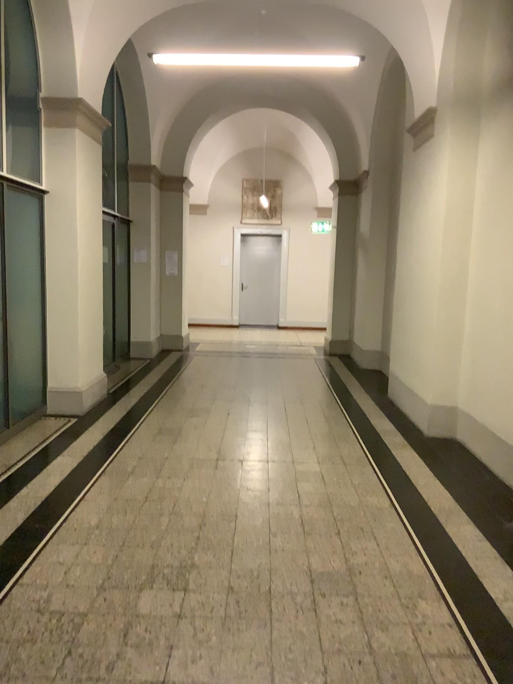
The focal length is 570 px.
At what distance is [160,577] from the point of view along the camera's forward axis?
278 centimetres

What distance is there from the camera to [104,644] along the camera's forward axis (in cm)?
228

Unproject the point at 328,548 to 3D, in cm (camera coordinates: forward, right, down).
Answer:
(311, 40, 116)

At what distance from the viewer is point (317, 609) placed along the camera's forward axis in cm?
256

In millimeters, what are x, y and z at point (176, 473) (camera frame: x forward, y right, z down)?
(4117, -570, 997)

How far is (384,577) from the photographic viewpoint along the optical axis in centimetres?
284

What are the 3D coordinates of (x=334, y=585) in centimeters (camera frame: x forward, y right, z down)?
(275, 38, 121)

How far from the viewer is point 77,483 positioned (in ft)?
12.7

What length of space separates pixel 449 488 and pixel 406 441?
0.96 meters

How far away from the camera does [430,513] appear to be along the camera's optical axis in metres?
3.58

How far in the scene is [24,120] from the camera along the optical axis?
4891 millimetres

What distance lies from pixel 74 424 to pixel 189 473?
4.58 ft

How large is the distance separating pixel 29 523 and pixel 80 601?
3.00 feet

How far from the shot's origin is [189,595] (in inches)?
104

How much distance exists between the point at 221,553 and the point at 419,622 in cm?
105

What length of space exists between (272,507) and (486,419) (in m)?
2.08

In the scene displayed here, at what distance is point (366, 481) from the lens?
160 inches
